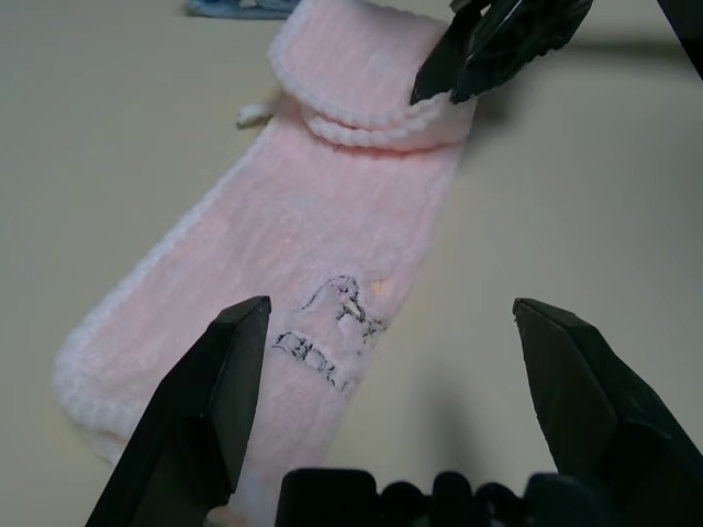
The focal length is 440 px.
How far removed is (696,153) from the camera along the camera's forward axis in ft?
0.89

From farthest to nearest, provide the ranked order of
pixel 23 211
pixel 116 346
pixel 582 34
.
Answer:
pixel 582 34, pixel 23 211, pixel 116 346

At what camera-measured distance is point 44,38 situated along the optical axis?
1.329 feet

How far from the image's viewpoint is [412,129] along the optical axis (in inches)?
9.63

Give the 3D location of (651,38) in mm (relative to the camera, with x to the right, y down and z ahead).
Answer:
(259, -202, 370)

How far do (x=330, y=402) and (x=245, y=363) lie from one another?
0.07 metres

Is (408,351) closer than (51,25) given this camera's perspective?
Yes

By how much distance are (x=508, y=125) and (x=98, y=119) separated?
29.1cm

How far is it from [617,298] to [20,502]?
0.26 meters

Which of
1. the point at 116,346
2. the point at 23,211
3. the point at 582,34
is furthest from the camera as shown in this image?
the point at 582,34

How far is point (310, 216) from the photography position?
0.22 m

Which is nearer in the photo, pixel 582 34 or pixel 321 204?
pixel 321 204

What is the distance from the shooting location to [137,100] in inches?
12.83

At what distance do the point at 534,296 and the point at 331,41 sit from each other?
21.7 centimetres

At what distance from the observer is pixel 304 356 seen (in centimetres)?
16.4

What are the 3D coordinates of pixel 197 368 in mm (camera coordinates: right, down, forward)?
(-29, 18, 81)

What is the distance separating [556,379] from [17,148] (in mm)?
350

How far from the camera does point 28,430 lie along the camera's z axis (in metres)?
0.17

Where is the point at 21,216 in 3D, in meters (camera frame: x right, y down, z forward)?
(-0.190, -0.031, 0.245)

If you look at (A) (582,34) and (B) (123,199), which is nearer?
(B) (123,199)

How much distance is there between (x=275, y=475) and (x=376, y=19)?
30.8 cm

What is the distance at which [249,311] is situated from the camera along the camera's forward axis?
104 mm

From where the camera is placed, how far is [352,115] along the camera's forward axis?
0.25 metres
